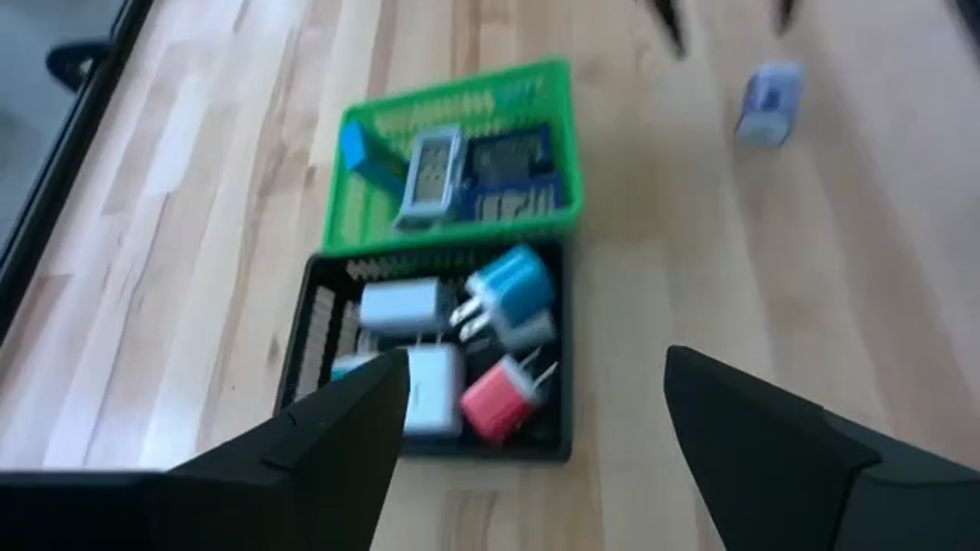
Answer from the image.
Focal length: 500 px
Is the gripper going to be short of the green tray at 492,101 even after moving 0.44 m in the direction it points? No.
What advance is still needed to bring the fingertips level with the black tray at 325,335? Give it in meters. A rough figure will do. 0.16
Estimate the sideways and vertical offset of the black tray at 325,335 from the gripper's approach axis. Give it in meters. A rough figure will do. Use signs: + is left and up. [0.11, -0.07]
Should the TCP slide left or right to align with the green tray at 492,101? left
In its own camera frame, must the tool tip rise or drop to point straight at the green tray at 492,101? up
